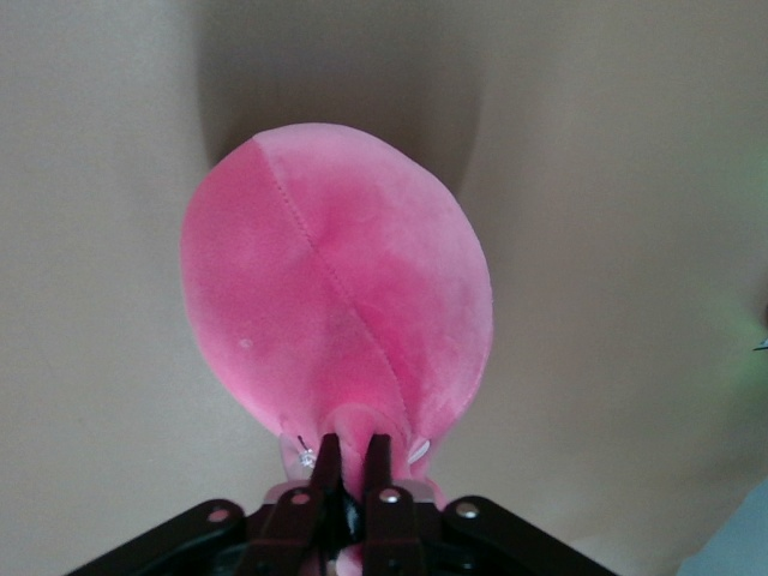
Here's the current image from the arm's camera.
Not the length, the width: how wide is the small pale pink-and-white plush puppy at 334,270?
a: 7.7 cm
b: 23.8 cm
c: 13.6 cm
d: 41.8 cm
c
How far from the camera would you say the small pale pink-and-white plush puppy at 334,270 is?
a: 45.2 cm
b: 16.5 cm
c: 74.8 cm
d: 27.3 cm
b
